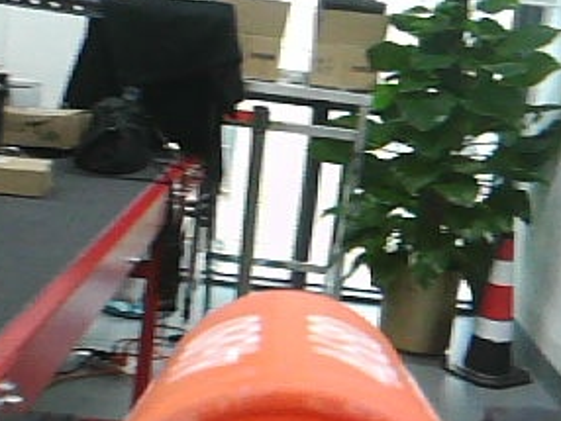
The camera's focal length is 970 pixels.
The surface at [316, 79] vs the surface at [51, 259]: is the first one nearer the camera?
(A) No
(B) Yes
Answer: A
I need to know: is the surface at [257, 298] over 0.11 m from the camera?
(A) No
(B) Yes
Answer: B
Which one is more distant from the lens: the surface at [414, 228] or the surface at [22, 153]?
(A) the surface at [414, 228]
(B) the surface at [22, 153]
Answer: A
Estimate the real-world distance between the surface at [89, 157] and the surface at [316, 79].
(A) 1.29 m
(B) 0.15 m
(C) 0.31 m
(D) 0.63 m
Answer: A
What distance separates the surface at [22, 153] from the surface at [440, 128]?
(A) 0.50 m
(B) 1.00 m
(C) 0.71 m
(D) 1.43 m
Answer: D
From where this photo was taken, how far away is the surface at [440, 128]?
(A) 5.85 m
(B) 3.17 m
(C) 20.01 m
(D) 10.82 m
Answer: B
